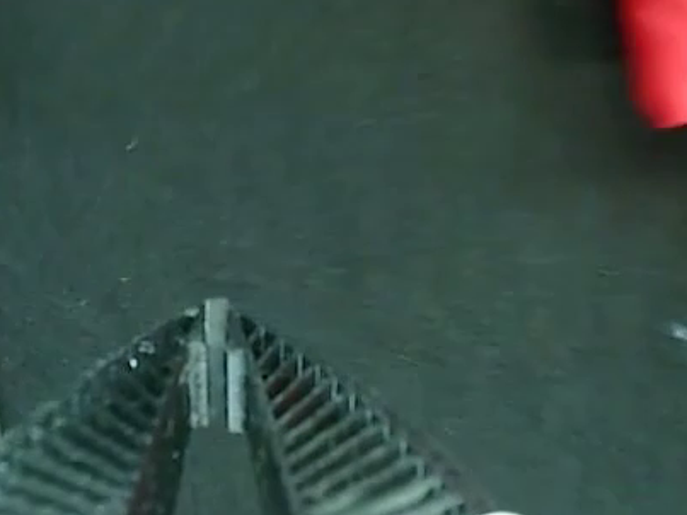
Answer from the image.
Euclidean distance pixel [154, 452] to pixel [636, 263] (inches):
5
nearer item, pixel [157, 357] vs pixel [571, 229]:
pixel [157, 357]
far object pixel [144, 367] vs pixel [195, 265]:
pixel [195, 265]
pixel [328, 135] camera range (inches):
8
distance pixel [157, 357] to pixel [571, 229] (inches):
5
